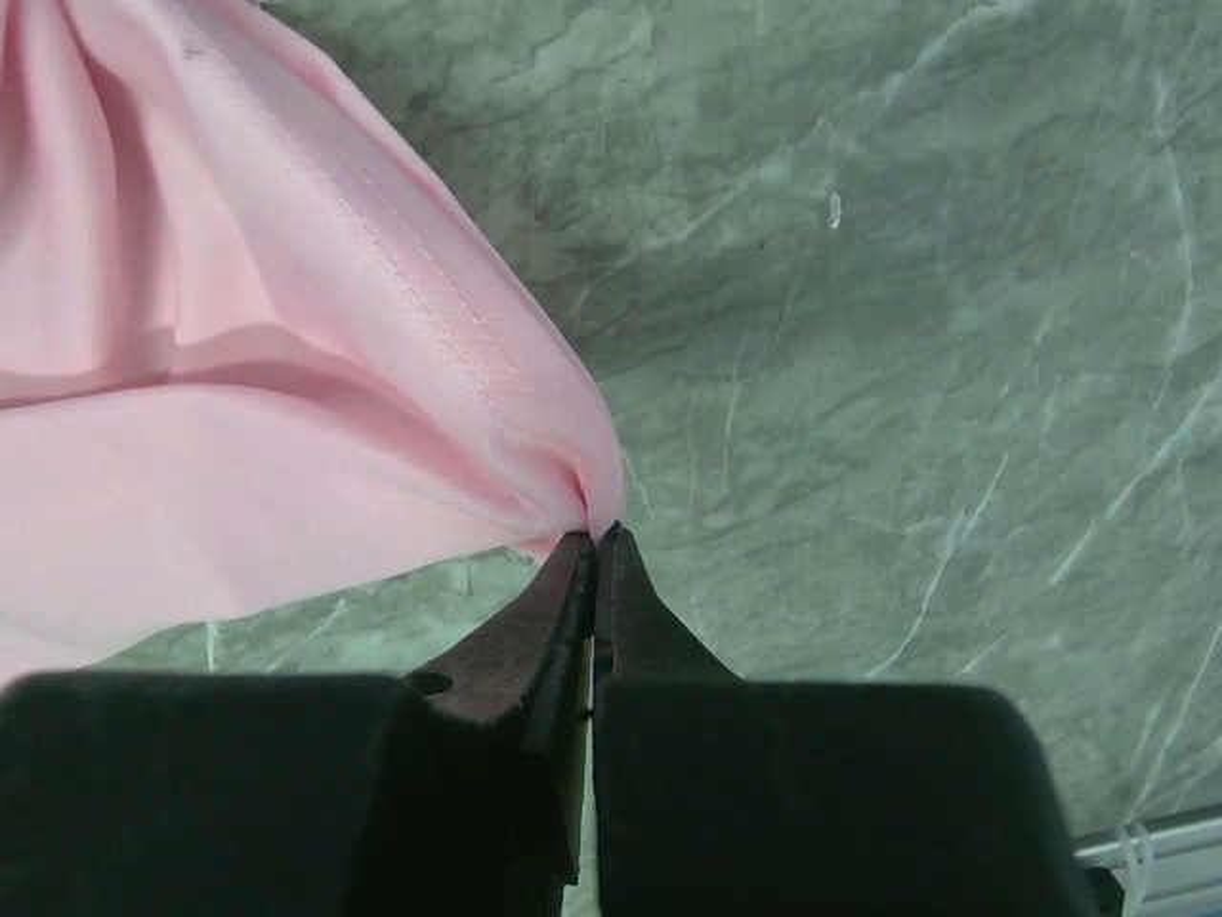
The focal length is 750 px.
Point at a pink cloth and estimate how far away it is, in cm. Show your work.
Position in the image: (287, 386)
Opposite edges: (312, 46), (312, 593)
Size in pixels = 593 - 46 = 547 px
Physical size ≈ 14.0 cm
Depth = focal length × physical size / size in pixels = 750 × 14.0 / 547 = 19.2 cm
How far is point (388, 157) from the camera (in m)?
0.169
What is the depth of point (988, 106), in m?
0.193
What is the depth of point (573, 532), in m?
0.148
